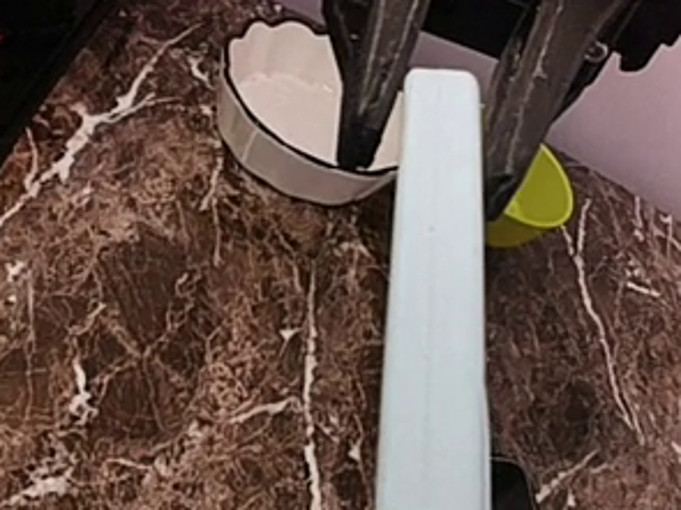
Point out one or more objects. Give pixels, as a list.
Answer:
- green cup (532, 201)
- white scalloped dish (278, 109)

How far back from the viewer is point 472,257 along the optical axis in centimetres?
9.8

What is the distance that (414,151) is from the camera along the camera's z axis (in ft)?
0.362

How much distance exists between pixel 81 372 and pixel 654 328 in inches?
16.87

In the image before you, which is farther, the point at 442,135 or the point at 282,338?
the point at 282,338

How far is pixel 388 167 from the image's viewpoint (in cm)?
46.7

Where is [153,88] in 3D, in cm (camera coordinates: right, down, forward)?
(-11.7, -10.4, 47.8)

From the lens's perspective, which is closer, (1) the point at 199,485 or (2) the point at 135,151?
(1) the point at 199,485

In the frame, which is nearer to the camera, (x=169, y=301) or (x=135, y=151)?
(x=169, y=301)

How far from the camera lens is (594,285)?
0.572 m

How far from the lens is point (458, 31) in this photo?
0.622 feet

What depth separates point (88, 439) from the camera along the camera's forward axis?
12.64 inches

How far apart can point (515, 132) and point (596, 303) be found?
466 mm

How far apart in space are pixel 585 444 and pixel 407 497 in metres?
0.418

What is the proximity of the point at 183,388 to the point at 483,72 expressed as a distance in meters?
0.416

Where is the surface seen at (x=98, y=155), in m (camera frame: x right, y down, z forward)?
(-0.134, -0.056, 0.424)

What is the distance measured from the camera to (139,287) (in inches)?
15.11

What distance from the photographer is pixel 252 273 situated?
42.3cm
